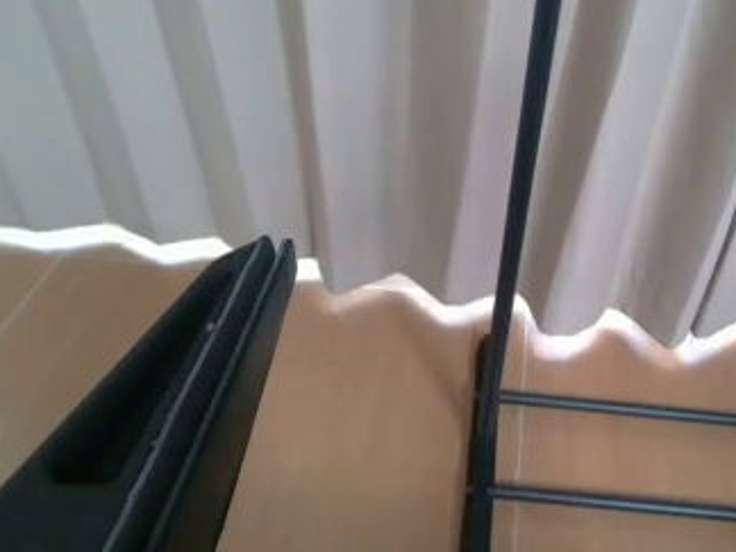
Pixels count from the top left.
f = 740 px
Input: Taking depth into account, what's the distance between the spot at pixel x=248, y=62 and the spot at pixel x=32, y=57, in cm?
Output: Around 32.4 cm.
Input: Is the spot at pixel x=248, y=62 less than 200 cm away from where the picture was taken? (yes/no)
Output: Yes.
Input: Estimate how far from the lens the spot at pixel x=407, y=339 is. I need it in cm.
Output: Around 123.0 cm.
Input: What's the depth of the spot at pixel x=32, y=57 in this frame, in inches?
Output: Around 45.6 in.
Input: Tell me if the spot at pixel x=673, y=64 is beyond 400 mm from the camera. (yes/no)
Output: Yes.
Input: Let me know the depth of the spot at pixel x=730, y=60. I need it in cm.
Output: Around 86.6 cm.
